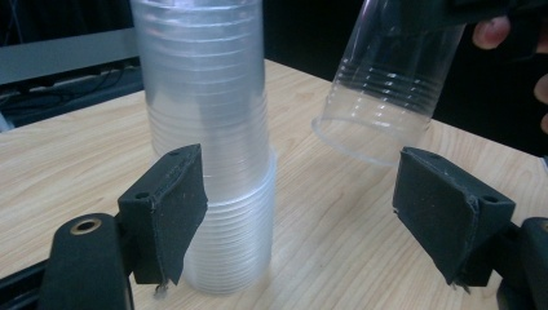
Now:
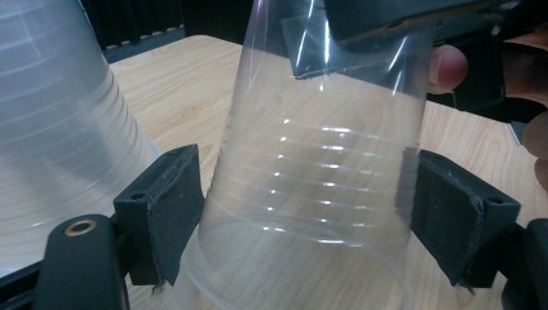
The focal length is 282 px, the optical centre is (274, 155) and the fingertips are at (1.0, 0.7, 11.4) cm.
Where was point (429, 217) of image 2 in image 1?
[467, 198]
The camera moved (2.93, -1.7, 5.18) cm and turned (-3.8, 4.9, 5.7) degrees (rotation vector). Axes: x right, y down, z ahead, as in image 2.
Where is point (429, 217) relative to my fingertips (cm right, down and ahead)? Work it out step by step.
Same point in image 1: (467, 198)
Lens distortion: small
Corrected for the turn = (467, 198) rotated by (3.8, -4.9, -5.7) degrees = (435, 160)
Disparity in y = 160 - 217 = -57 px
Pixels from centre = 160 - 155 = 5 px
Depth = (focal length * move down - pixels from centre * move ahead) / disparity = (282 * (-1.7) - 5 * 5.18) / (-57) = (-479.4 - 25.9) / (-57) = -505.3 / (-57) = 8.9 cm
Right of the camera = (x - centre x) * depth / focal length = (429 - 274) * 8.9 / 282 = 4.9 cm
Down from the camera = (y - centre y) * depth / focal length = (217 - 155) * 8.9 / 282 = 2.0 cm
Offset = (right, down, depth) - fingertips = (4.9, 2.0, 8.9) - (1.0, 0.7, 11.4) = (3.9, 1.3, -2.5) cm
Between the fingers? maybe
